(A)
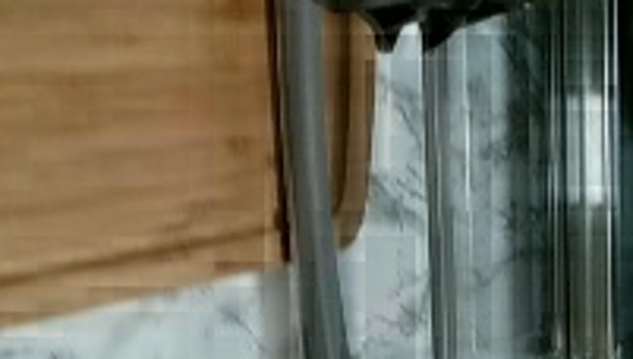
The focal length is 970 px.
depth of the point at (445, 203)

36.7 centimeters

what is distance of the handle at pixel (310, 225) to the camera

37.5 centimeters

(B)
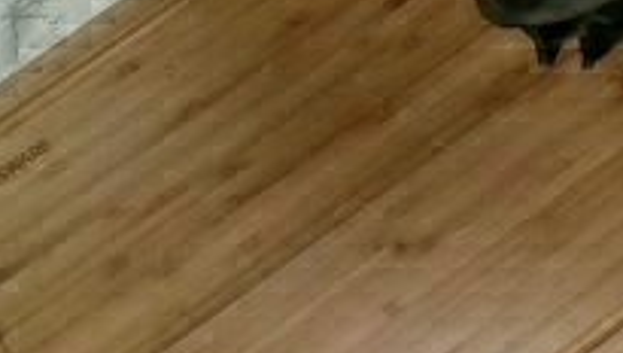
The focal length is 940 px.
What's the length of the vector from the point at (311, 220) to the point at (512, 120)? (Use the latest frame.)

11.1 centimeters

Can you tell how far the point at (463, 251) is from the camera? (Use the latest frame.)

44.7 centimeters

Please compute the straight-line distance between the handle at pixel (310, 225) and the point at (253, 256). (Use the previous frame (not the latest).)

2.5 centimeters

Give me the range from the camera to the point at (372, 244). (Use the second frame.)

45.3 centimeters

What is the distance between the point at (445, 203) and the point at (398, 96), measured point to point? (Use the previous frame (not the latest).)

10.7 centimeters

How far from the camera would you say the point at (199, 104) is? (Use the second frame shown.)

47.7 centimeters

